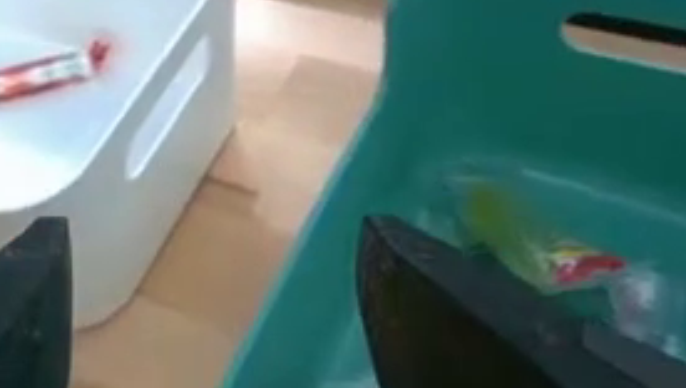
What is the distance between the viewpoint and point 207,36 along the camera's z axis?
260mm

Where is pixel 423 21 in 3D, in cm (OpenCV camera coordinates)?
(2.4, -5.4, 26.2)

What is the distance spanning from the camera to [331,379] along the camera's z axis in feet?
0.823

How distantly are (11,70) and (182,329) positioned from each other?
0.139m

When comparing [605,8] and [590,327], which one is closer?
[590,327]

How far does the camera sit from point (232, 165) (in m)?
0.312

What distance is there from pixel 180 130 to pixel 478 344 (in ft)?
0.645

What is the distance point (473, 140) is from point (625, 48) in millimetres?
55

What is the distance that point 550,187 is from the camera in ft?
0.977

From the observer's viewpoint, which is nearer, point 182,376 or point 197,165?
point 182,376

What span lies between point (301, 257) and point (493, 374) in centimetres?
15.0

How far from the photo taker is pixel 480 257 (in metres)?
0.269

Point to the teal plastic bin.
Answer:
(662, 177)

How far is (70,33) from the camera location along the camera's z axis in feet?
1.112

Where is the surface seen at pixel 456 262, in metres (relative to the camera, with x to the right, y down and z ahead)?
(0.012, 0.007, 0.097)

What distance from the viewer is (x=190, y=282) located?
0.918 feet

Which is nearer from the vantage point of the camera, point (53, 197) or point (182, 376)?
point (53, 197)

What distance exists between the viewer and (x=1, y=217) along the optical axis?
0.652 feet
